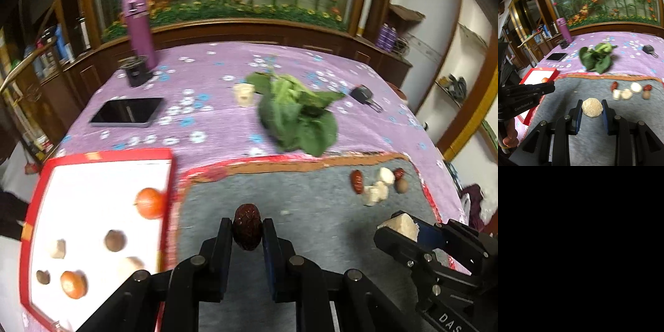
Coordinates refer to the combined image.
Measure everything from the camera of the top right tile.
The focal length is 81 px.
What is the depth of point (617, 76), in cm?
22.2
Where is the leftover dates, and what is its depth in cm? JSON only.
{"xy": [614, 85], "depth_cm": 19.5}
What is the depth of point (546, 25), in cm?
107.4
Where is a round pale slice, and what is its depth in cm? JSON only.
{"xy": [592, 109], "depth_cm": 9.6}
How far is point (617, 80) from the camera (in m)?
0.214
